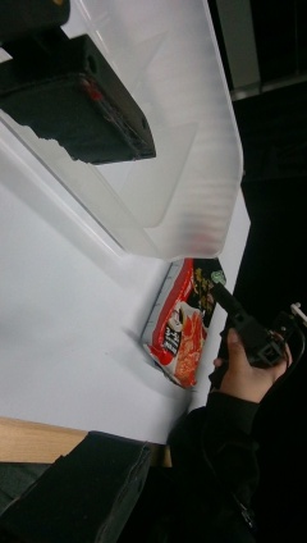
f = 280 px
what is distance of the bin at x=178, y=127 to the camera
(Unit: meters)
0.283

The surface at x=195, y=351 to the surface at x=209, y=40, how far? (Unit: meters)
0.316

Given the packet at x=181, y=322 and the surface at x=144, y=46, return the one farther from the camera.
packet at x=181, y=322

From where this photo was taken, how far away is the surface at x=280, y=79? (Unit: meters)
1.473

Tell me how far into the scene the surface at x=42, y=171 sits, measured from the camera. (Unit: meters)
0.199

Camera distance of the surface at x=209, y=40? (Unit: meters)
0.214

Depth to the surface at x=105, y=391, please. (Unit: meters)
0.277

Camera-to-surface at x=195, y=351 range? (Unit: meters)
0.354

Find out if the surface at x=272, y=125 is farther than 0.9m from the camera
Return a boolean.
true

